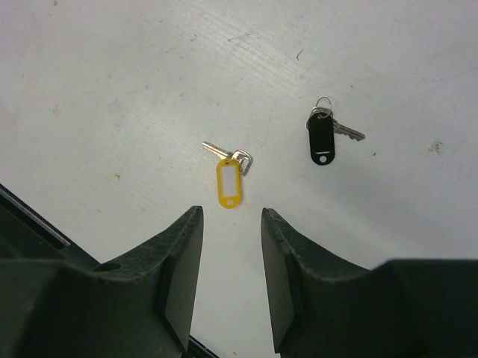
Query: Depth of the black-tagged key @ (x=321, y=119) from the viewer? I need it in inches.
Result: about 10.5 in
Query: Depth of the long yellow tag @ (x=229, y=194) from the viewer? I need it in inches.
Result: about 11.3 in
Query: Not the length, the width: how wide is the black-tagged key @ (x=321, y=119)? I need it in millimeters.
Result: about 21 mm
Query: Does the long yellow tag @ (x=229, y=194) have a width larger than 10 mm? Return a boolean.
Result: true
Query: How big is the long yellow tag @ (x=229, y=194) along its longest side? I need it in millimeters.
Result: about 48 mm
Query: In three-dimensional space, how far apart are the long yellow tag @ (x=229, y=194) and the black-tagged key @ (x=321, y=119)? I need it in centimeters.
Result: about 11.0 cm
